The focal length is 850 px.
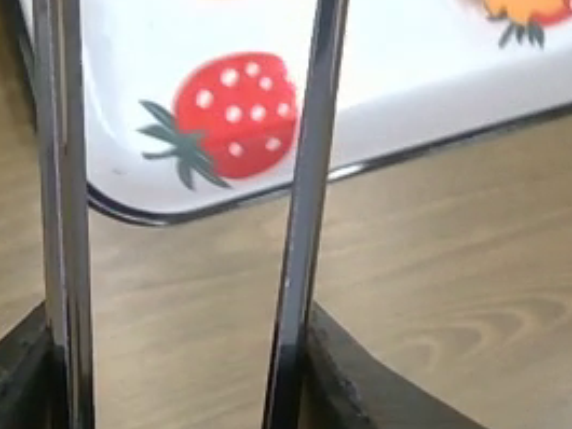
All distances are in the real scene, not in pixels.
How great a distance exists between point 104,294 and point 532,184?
18.3 centimetres

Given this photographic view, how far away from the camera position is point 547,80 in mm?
346

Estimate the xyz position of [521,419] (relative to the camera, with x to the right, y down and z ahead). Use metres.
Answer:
(0.105, 0.093, 0.396)

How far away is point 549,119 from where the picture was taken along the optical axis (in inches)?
13.37

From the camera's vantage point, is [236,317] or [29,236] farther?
[236,317]

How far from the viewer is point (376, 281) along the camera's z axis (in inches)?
13.93

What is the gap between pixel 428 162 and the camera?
13.71 inches

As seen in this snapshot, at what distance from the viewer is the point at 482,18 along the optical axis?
336 millimetres

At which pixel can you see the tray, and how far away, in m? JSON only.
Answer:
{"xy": [439, 67], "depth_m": 0.336}

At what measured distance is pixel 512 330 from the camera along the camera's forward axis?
1.254 ft

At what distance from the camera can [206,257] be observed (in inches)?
12.87

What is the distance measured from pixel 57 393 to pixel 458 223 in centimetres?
26.3

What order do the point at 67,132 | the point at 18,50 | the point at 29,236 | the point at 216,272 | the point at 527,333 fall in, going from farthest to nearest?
the point at 527,333, the point at 216,272, the point at 29,236, the point at 18,50, the point at 67,132

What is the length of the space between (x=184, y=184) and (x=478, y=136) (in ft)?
0.375

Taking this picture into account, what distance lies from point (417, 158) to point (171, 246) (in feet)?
0.345

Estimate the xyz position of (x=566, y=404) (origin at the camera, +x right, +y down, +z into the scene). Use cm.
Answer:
(12.7, 8.7, 40.2)

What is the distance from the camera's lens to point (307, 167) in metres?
0.114

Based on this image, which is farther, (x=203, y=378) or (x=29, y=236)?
(x=203, y=378)
